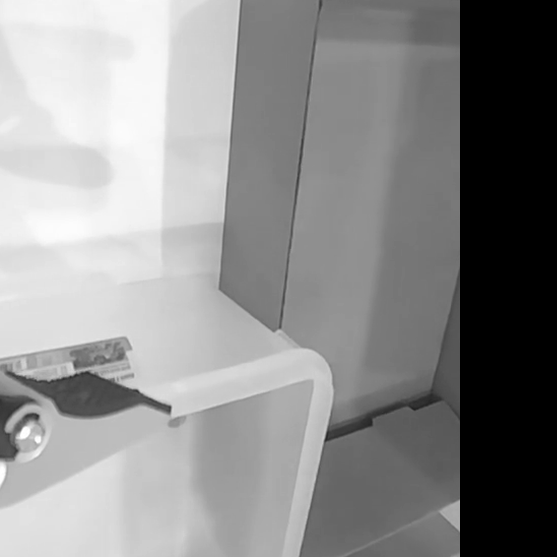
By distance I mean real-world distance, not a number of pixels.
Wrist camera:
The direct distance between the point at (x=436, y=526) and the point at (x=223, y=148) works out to 375 mm.
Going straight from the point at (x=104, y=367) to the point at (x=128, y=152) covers 94 mm.
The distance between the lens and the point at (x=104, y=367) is 185 mm.
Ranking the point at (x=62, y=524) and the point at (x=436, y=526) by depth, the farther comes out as the point at (x=436, y=526).
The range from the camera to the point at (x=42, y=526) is 311 mm.
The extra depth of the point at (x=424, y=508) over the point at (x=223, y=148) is 120 mm.
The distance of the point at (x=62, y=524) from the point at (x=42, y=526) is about 11 mm.
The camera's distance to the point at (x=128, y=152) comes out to 219 mm.
